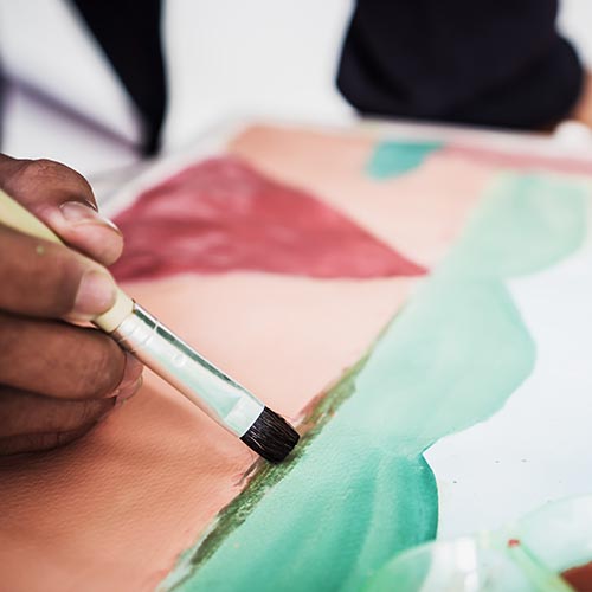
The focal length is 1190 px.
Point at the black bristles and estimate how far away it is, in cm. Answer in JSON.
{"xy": [271, 436], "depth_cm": 27.3}
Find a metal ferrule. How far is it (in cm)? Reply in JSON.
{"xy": [188, 372], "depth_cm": 26.7}
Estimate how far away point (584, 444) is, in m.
0.276
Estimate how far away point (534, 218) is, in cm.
37.6
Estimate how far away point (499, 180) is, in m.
0.402
